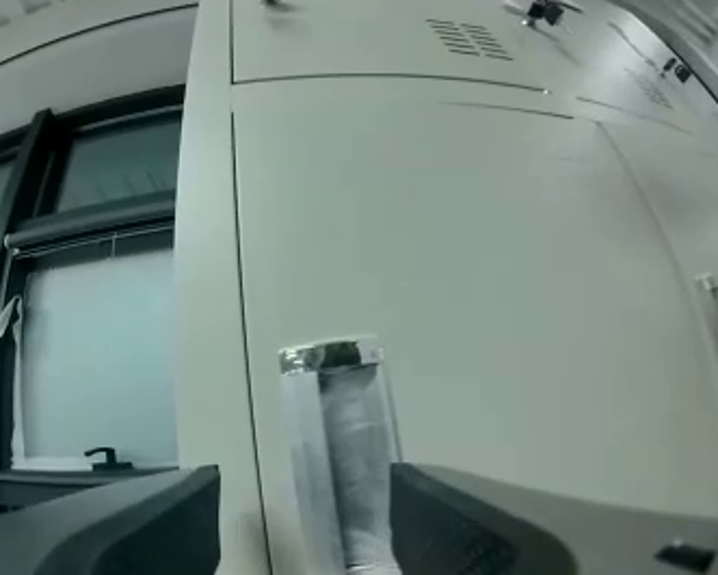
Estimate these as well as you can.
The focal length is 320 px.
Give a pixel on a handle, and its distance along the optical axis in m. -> x=347, y=465, 0.117 m
